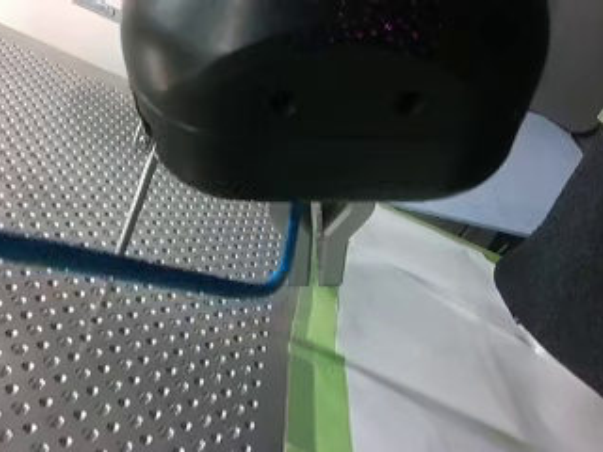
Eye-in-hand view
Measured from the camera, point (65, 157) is 56.3cm away.
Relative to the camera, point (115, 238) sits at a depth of 48.0cm.
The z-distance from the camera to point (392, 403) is 46.0cm.
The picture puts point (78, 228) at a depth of 46.9cm.
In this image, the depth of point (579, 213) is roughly 78.9cm.
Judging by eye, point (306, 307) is 52.3cm from the camera.
